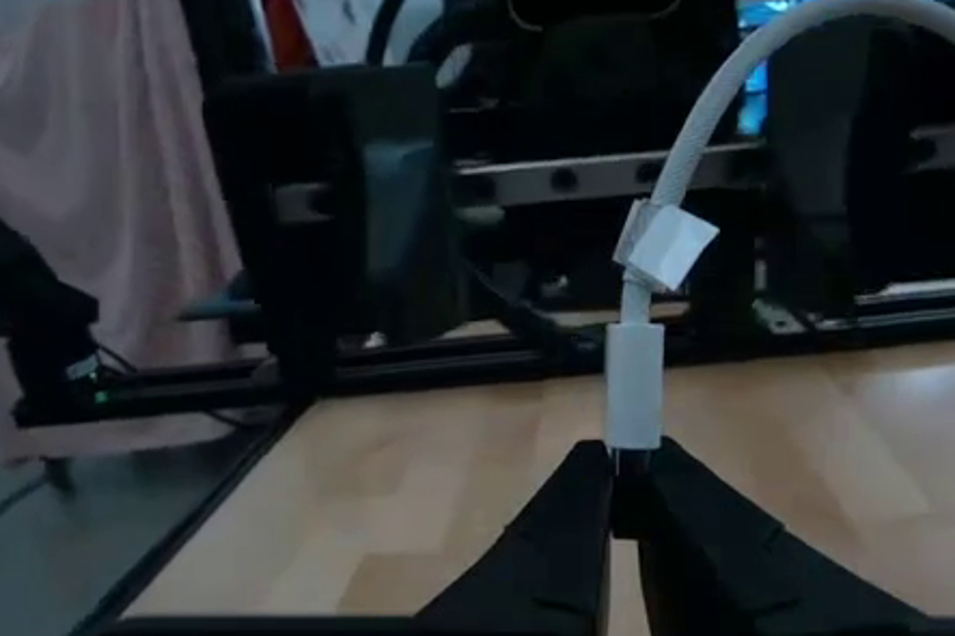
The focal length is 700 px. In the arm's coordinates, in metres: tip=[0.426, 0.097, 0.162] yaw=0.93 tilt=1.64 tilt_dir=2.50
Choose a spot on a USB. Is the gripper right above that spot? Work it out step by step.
USB: pixel (637, 369)
Where the gripper would land: (619, 467)
Gap right in the image ≈ 0.003 m
Gap up in the image ≈ -0.004 m
Image right, in the arm's axes = (cos(yaw), sin(yaw)) = (cos(0.93), sin(0.93)) = (0.598, 0.802)
Image up, in the arm's axes = (-sin(yaw), cos(yaw)) = (-0.802, 0.598)
Move = gap right * image right + gap up * image up = 0.003 * (0.598, 0.802) + (-0.004) * (-0.802, 0.598) = (0.005, 0.000) m
New position = tip + move = (0.426, 0.097) + (0.005, 0.000) = (0.431, 0.097) m
Distance to move = sqrt(0.005^2 + 0.000^2) = 0.005 m
Lined up (within 0.02 m)? 0.005 < 0.02, so yes
